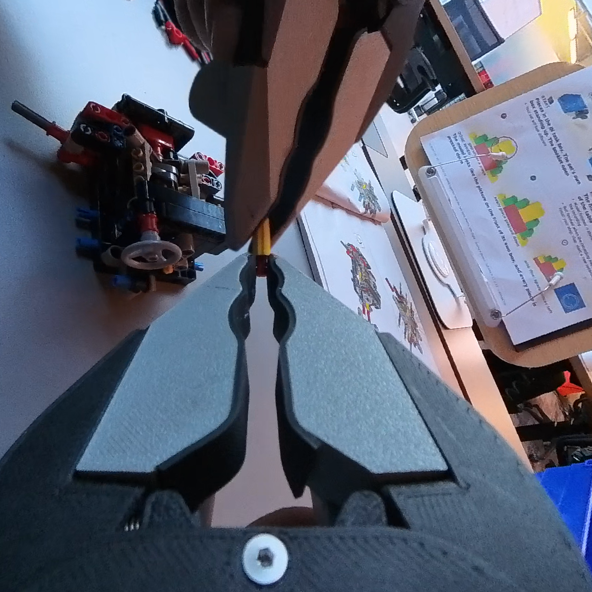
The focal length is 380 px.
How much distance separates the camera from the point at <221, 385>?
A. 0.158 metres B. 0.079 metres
B.
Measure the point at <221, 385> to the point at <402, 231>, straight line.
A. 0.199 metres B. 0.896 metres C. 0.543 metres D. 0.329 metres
C.
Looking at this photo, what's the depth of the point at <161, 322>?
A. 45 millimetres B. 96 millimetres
B.
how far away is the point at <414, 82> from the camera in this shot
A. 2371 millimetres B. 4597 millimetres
A.
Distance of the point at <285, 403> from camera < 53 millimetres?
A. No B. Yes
A.
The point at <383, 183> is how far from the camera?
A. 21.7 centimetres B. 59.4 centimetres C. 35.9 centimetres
B.
